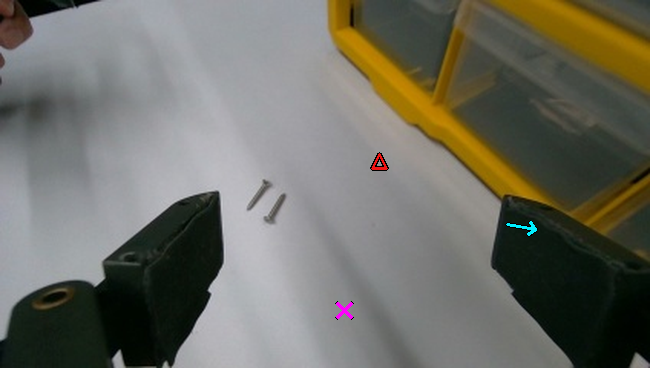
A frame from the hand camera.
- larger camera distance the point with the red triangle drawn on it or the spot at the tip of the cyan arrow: the point with the red triangle drawn on it
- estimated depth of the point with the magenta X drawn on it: 19.1 centimetres
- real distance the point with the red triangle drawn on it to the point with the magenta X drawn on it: 10.9 centimetres
